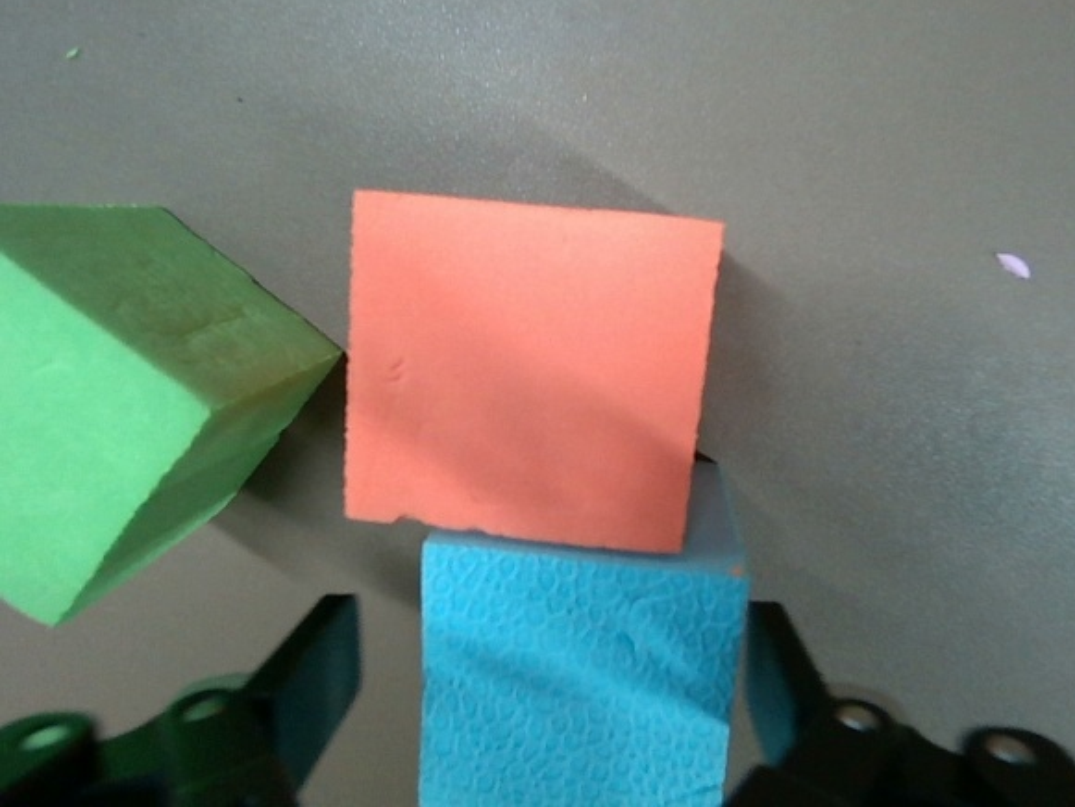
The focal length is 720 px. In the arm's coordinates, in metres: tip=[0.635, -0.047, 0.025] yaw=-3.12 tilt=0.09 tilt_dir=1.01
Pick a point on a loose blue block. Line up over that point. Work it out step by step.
Loose blue block: at (583, 667)
Spot straight below the gripper: (552, 641)
Offset right in the image ≈ 0.009 m
Offset up in the image ≈ 0.012 m (measured in the arm's xy plane; from this camera angle, the point appears below the landing spot)
Image right, in the arm's axes = (cos(yaw), sin(yaw)) = (cos(-3.12), sin(-3.12)) = (-1.000, -0.022)
Image up, in the arm's axes = (-sin(yaw), cos(yaw)) = (0.022, -1.000)
Move = offset right × image right + offset up × image up = 0.009 × (-1.000, -0.022) + 0.012 × (0.022, -1.000) = (-0.009, -0.012) m
New position = tip + move = (0.635, -0.047) + (-0.009, -0.012) = (0.626, -0.059) m
Length of the move = √((-0.009)² + (-0.012)²) = 0.015 m
Already lined up (within 0.02 m)? 0.015 < 0.02, so yes
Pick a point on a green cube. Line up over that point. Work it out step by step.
Green cube: at (132, 398)
Spot straight below the gripper: (552, 641)
Offset right in the image ≈ -0.071 m
Offset up in the image ≈ 0.064 m
Image right, in the arm's axes = (cos(yaw), sin(yaw)) = (cos(-3.12), sin(-3.12)) = (-1.000, -0.022)
Image up, in the arm's axes = (-sin(yaw), cos(yaw)) = (0.022, -1.000)
Move = offset right × image right + offset up × image up = -0.071 × (-1.000, -0.022) + 0.064 × (0.022, -1.000) = (0.072, -0.062) m
New position = tip + move = (0.635, -0.047) + (0.072, -0.062) = (0.707, -0.109) m
Length of the move = √(0.072² + (-0.062)²) = 0.095 m
Already lined up (within 0.02 m)? 0.095 ≥ 0.02, so no
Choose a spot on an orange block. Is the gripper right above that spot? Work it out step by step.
Orange block: at (526, 371)
Spot straight below the gripper: (552, 641)
Offset right in the image ≈ 0.001 m
Offset up in the image ≈ 0.068 m
Image right, in the arm's axes = (cos(yaw), sin(yaw)) = (cos(-3.12), sin(-3.12)) = (-1.000, -0.022)
Image up, in the arm's axes = (-sin(yaw), cos(yaw)) = (0.022, -1.000)
Move = offset right × image right + offset up × image up = 0.001 × (-1.000, -0.022) + 0.068 × (0.022, -1.000) = (0.000, -0.068) m
New position = tip + move = (0.635, -0.047) + (0.000, -0.068) = (0.635, -0.115) m
Length of the move = √(0.000² + (-0.068)²) = 0.068 m
Lined up (within 0.02 m)? 0.068 ≥ 0.02, so no
